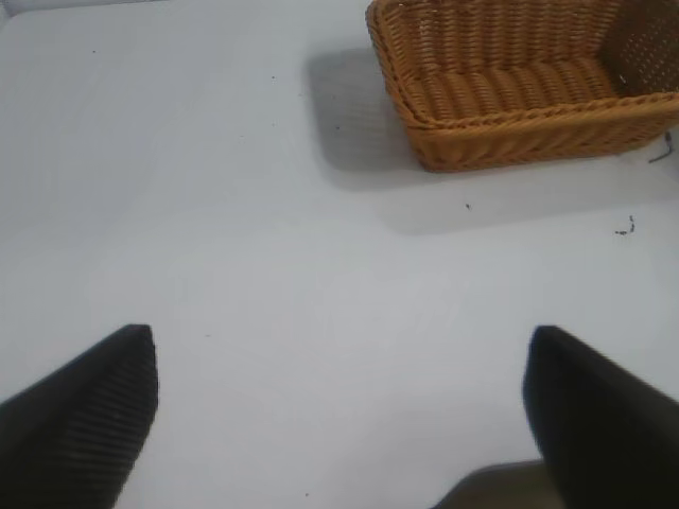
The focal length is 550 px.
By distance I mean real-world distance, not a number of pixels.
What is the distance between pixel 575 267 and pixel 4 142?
1.556 ft

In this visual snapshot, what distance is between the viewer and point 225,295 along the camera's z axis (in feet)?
1.256

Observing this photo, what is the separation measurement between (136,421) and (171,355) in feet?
0.843

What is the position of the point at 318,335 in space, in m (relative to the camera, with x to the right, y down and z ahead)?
(-0.018, 0.063, 0.363)

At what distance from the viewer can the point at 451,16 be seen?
0.482m

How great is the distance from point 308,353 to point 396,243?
0.352 feet

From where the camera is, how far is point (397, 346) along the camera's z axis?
357mm

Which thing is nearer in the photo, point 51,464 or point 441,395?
point 51,464

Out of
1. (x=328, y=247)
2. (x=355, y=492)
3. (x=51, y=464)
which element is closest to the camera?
(x=51, y=464)

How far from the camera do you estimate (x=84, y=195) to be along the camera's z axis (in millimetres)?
438

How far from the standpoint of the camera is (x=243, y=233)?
41.4cm

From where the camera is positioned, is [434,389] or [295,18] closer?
[434,389]

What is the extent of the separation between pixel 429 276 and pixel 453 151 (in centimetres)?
9.6

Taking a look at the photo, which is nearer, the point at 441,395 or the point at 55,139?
the point at 441,395

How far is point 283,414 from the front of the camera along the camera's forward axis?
33.2 centimetres

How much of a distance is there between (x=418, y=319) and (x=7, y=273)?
29.5 cm

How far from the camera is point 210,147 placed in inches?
18.42

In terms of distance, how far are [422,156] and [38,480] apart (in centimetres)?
37.7

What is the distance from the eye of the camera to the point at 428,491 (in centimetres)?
30.4

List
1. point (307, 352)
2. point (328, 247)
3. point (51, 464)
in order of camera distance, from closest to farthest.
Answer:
point (51, 464) → point (307, 352) → point (328, 247)

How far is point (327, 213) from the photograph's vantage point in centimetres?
42.4

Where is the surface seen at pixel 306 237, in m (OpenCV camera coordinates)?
(-0.030, -0.003, 0.411)

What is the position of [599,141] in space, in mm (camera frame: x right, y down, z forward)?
(197, -77, 429)
